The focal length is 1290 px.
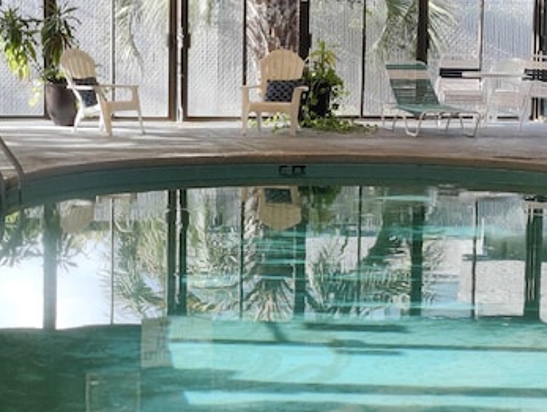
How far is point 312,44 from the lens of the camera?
15.8 metres

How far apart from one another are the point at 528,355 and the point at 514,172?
18.8 feet

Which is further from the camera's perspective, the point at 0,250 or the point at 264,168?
the point at 264,168

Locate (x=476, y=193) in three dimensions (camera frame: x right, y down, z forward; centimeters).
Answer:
(172, -11, 1104)

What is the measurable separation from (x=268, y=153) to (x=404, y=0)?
5046mm

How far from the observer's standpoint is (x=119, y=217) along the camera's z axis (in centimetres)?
956

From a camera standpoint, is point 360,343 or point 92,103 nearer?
point 360,343

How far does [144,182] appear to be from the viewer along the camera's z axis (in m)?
11.2

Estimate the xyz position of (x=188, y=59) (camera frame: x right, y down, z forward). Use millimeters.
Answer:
(-1019, -1758, 15407)

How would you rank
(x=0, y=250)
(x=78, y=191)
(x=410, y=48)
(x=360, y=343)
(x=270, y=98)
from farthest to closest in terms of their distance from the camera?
(x=410, y=48) > (x=270, y=98) > (x=78, y=191) > (x=0, y=250) > (x=360, y=343)

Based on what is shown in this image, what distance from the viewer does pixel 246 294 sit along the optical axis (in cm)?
714

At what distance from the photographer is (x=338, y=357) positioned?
232 inches

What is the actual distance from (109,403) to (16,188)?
4.84 meters

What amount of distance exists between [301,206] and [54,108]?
16.6 ft

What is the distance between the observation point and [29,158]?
1087cm

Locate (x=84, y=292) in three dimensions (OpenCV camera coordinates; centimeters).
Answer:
(-104, 48, 703)

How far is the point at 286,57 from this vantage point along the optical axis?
1420 cm

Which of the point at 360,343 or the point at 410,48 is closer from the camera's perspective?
the point at 360,343

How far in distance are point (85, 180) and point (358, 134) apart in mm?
4026

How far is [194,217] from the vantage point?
9697 millimetres

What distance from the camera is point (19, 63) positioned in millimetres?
14579

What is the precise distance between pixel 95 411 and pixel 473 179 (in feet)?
24.0

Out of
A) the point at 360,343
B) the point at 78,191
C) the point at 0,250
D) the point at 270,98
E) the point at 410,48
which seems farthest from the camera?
the point at 410,48
